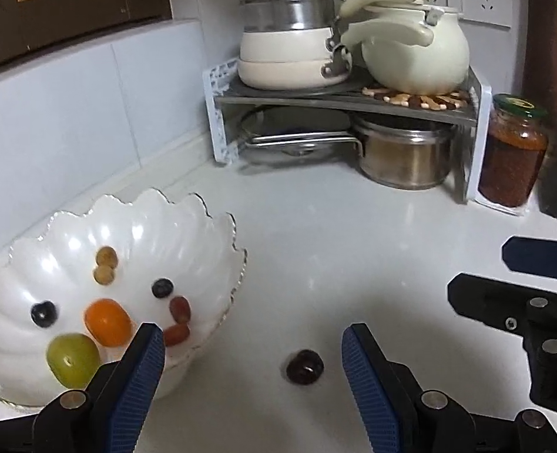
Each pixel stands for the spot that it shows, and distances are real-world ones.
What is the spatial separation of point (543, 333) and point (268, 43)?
0.470 metres

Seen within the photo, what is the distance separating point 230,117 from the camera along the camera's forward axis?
57.1cm

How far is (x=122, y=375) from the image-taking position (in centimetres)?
8.3

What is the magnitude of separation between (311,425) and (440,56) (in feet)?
1.433

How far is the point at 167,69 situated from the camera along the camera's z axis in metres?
0.505

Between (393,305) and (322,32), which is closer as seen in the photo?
(393,305)

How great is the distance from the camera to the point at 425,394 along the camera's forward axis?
3.02 inches

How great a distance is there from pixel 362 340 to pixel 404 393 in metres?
0.028

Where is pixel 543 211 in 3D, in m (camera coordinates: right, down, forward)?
(0.396, -0.025, 0.434)

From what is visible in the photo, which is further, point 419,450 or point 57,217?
point 57,217

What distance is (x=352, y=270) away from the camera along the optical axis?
0.374 metres

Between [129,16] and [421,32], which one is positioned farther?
[129,16]

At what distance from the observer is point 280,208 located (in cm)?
48.4

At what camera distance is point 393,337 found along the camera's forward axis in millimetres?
298

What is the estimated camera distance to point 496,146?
413mm

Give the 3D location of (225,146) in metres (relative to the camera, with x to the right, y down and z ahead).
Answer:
(-0.085, -0.130, 0.573)

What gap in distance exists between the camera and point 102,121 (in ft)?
1.428

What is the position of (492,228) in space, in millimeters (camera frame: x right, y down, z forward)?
(281, 1, 415)

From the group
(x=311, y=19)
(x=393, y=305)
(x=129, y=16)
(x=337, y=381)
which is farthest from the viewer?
(x=129, y=16)

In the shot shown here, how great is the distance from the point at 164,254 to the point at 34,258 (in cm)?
15.7

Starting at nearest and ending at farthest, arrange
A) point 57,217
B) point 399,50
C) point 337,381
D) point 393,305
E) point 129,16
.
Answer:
point 337,381 → point 393,305 → point 57,217 → point 399,50 → point 129,16

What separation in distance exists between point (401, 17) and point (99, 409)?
48.9 cm

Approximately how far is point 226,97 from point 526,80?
477 mm
